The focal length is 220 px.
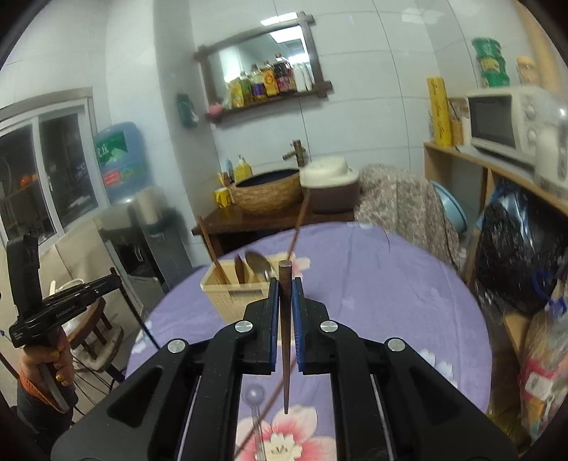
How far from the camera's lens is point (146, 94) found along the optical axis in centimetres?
81.9

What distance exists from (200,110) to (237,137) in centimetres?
30.4

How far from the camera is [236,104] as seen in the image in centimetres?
107.8

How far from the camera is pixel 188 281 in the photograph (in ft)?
2.007

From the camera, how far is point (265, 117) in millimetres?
1168

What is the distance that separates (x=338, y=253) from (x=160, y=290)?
0.962m

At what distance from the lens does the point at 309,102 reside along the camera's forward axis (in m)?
1.080

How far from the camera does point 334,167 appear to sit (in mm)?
781

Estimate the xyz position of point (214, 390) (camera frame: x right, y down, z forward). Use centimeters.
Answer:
(-1.9, 4.4, 4.5)

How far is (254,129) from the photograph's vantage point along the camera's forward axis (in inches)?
47.91

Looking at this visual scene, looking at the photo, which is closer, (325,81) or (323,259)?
(323,259)

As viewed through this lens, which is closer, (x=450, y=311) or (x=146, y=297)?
(x=450, y=311)

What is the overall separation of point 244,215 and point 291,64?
2.839ft

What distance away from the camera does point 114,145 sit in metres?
0.762

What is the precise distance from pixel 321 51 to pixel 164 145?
1.002 m

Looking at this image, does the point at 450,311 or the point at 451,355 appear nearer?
the point at 451,355

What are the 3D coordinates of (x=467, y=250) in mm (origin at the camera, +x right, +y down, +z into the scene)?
(953, 111, 840)

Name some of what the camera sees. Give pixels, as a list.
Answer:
- brown chopstick (285, 337)
